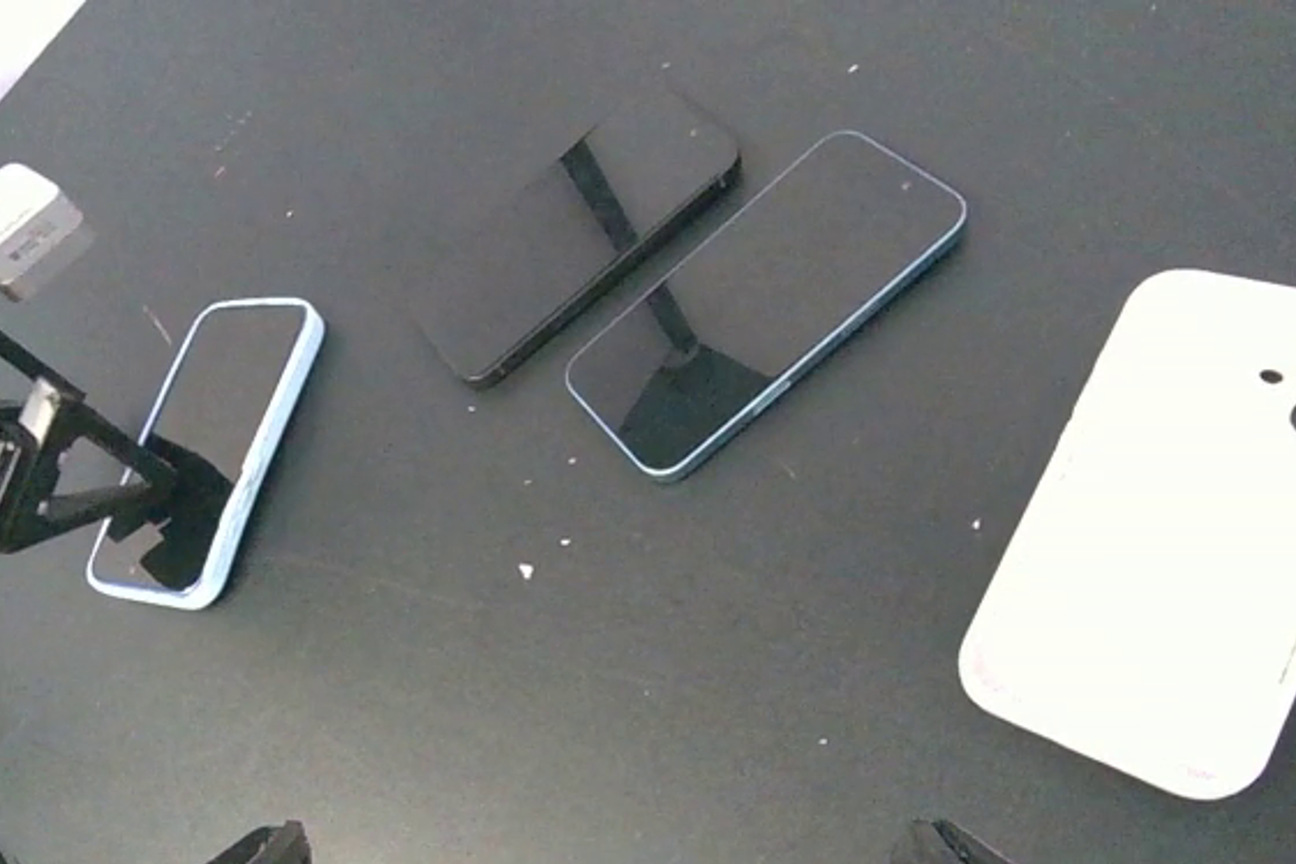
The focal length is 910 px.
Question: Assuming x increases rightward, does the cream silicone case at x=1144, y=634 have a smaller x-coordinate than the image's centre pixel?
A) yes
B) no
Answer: B)

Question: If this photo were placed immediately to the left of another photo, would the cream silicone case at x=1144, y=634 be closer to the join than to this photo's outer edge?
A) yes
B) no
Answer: A)

